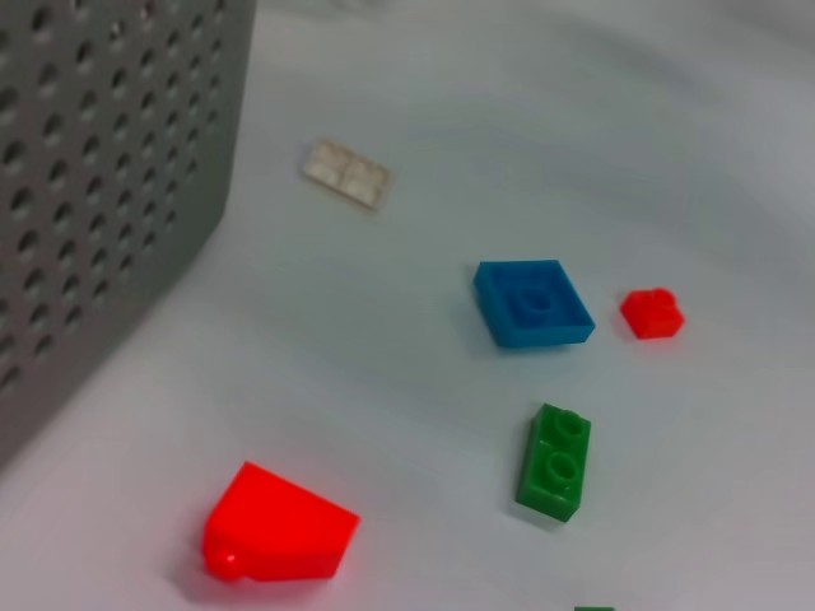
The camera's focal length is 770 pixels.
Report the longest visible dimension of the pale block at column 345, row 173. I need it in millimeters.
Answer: The actual length of the pale block at column 345, row 173 is close to 33 millimeters.
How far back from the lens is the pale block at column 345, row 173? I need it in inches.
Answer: Measured from the camera, the pale block at column 345, row 173 is 11.4 inches away.
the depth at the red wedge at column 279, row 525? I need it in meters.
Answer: The red wedge at column 279, row 525 has a depth from the camera of 0.181 meters.
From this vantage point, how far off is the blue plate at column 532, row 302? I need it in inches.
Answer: From the viewpoint of this photo, the blue plate at column 532, row 302 is 10.4 inches away.
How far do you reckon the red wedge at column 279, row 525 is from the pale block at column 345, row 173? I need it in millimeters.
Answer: distance from the red wedge at column 279, row 525 to the pale block at column 345, row 173 is roughly 150 millimeters
